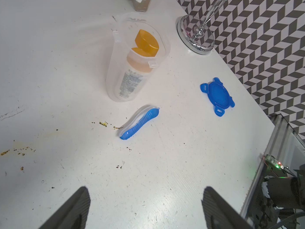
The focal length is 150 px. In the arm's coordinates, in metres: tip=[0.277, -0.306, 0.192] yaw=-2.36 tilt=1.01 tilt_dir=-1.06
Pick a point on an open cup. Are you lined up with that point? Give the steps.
Open cup: at (121, 81)
Where the gripper would land if it went straight down: (99, 190)
Error right in the image ≈ 0.009 m
Error up in the image ≈ 0.156 m
Image right, in the arm's axes = (cos(yaw), sin(yaw)) = (cos(-2.36), sin(-2.36)) = (-0.710, -0.704)
Image up, in the arm's axes = (-sin(yaw), cos(yaw)) = (0.704, -0.710)
Move = error right × image right + error up × image up = 0.009 × (-0.710, -0.704) + 0.156 × (0.704, -0.710) = (0.103, -0.117) m
Target = tip + move = (0.277, -0.306) + (0.103, -0.117) = (0.380, -0.423) m
Distance to move = √(0.103² + (-0.117)²) = 0.156 m
Lined up (within 0.02 m)? 0.156 ≥ 0.02, so no
